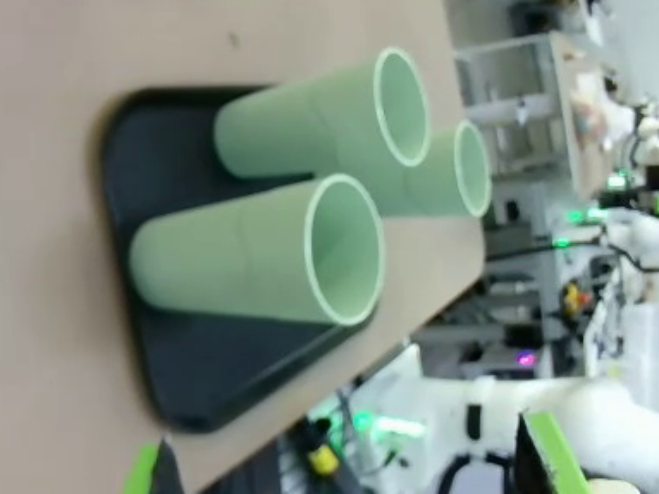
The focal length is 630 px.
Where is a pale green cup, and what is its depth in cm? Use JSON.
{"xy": [295, 252], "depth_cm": 33.7}
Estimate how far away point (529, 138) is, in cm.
349.8
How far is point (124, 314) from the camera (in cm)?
42.4
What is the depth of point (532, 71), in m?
4.65
